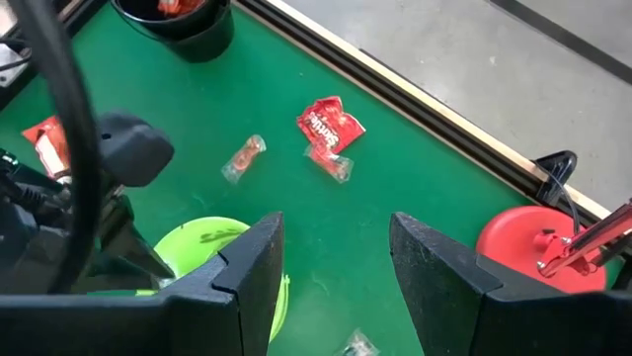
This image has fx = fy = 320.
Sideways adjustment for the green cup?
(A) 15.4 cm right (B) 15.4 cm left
B
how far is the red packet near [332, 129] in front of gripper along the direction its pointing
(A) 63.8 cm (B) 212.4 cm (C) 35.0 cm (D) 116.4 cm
C
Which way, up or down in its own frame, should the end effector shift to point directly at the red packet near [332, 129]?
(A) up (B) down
B
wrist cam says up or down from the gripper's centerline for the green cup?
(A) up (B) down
B
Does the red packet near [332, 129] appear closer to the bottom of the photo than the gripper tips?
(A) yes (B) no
B
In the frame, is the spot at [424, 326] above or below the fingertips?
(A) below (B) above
A
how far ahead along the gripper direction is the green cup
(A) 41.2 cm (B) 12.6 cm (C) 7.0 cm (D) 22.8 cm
D
